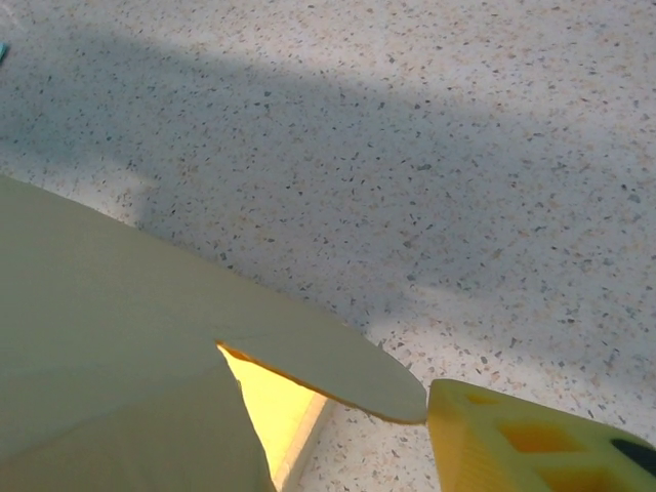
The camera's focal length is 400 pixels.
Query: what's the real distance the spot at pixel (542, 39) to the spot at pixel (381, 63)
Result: 3.6 inches
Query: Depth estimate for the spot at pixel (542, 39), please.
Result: 8.9 inches
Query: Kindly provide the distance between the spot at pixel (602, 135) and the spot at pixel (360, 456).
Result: 7.9 inches
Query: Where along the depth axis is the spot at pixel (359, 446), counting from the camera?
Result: 7.3 inches
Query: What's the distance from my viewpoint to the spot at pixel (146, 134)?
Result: 10.1 inches
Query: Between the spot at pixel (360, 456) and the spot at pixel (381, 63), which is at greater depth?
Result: The spot at pixel (381, 63)
